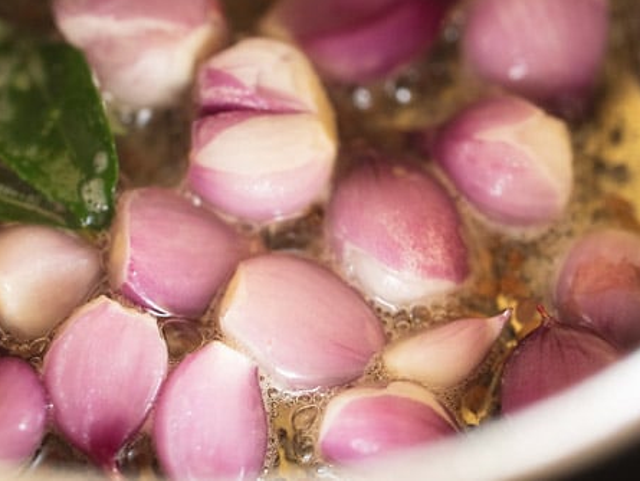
| the onion layer at <298, 321> width across (cm) | 1.8 |
